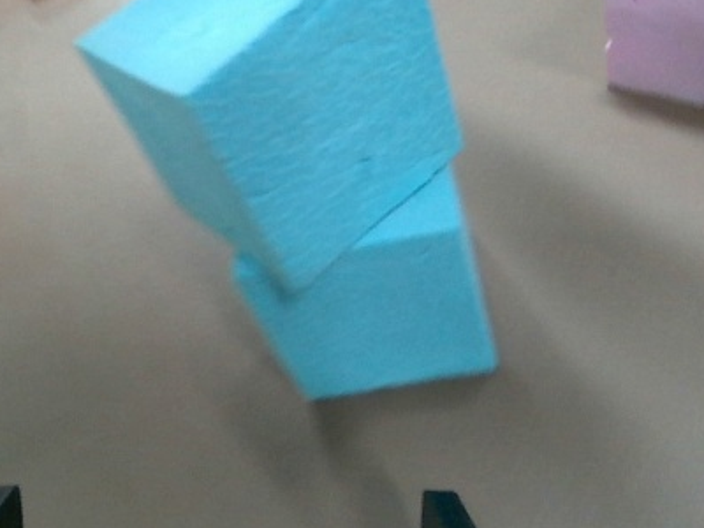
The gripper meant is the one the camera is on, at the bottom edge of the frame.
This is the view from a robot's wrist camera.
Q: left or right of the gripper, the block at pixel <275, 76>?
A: right
